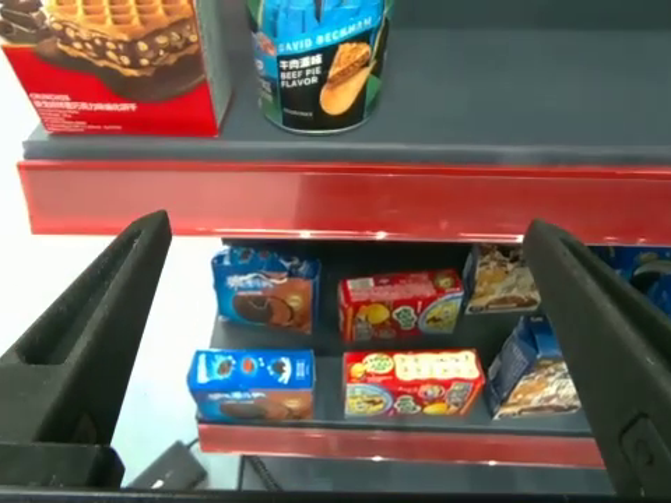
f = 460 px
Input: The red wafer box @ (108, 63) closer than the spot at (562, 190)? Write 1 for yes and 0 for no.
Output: 1
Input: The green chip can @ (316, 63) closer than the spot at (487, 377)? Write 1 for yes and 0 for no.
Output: 1
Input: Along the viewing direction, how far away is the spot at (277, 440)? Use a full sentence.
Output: The depth of the spot at (277, 440) is 51.5 cm.
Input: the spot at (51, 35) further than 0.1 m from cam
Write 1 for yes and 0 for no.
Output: 1
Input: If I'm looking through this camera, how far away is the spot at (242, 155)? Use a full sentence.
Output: The camera sees the spot at (242, 155) at a depth of 22.7 cm.
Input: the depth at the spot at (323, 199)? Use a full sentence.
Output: Measured from the camera, the spot at (323, 199) is 22.9 cm away.
